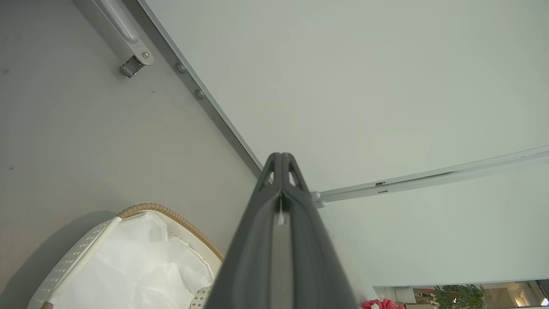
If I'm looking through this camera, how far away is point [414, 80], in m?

~0.537 m.

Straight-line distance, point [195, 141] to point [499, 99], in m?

~0.866 m.

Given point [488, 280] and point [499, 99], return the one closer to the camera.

Point [499, 99].

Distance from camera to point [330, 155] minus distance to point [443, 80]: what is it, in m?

~0.229 m.

